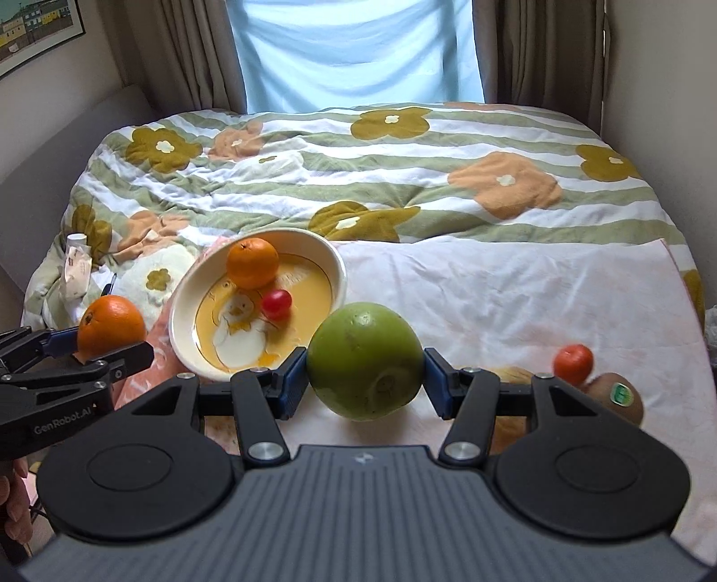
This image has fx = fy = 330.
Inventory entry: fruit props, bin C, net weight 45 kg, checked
Question: Compute the depth of the bowl located at 188,309 in camera coordinates. No need to be exact.
Answer: 347 millimetres

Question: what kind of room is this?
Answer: It looks like a bedroom, with a bed in front of a curtained window.

Question: Length of the straight line joining the green apple located at 364,361 and the kiwi located at 621,396? No need to be exact.
Answer: 228 millimetres

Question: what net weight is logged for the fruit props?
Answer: The logged net weight is 45 kg.

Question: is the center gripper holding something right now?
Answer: Yes, it is

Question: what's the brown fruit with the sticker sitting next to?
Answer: a small red tomato-like fruit

Question: what is distance of the kiwi located at 621,396 to the camera
No need to be exact.
Answer: 192 millimetres

